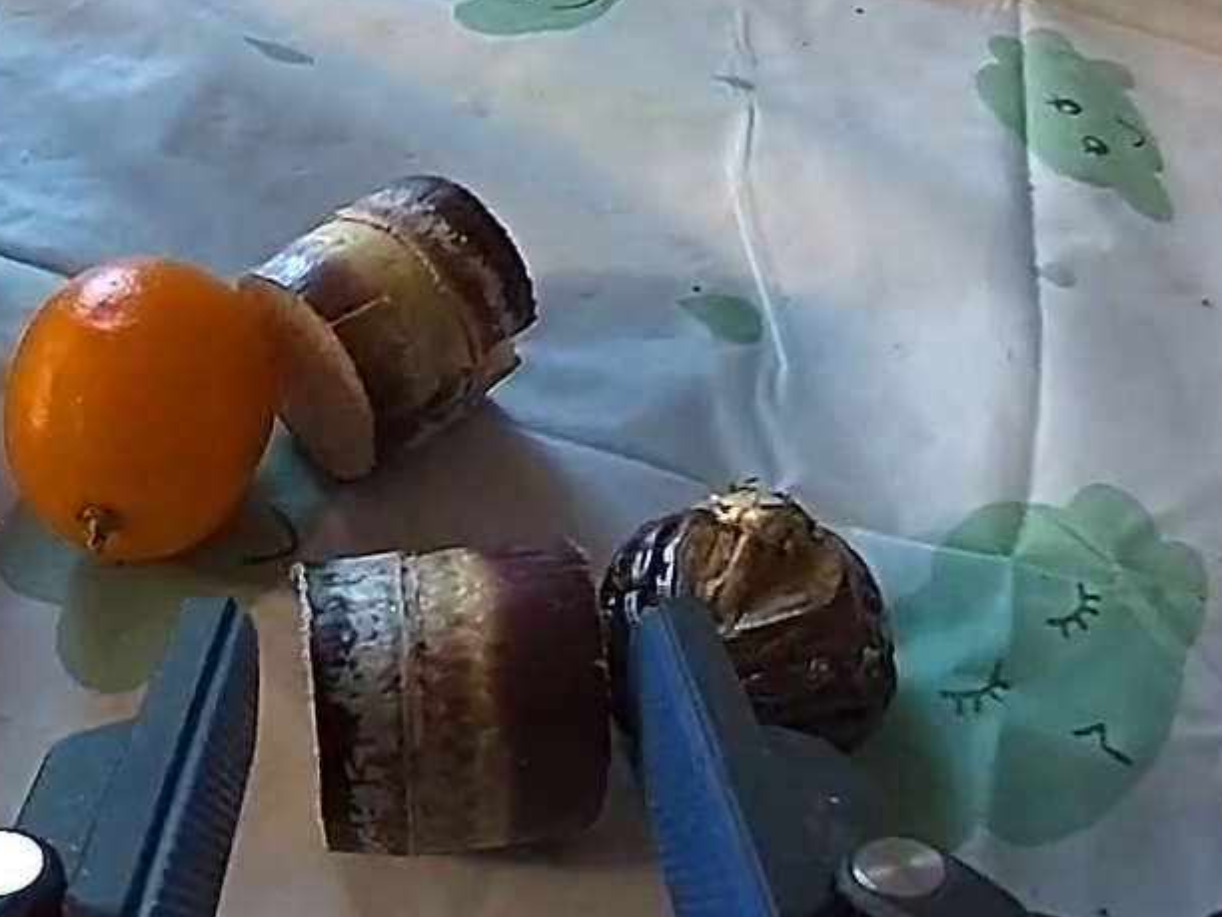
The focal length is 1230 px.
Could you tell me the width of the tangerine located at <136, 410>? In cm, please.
3.4 centimetres.
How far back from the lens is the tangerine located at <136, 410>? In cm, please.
13.9 centimetres.
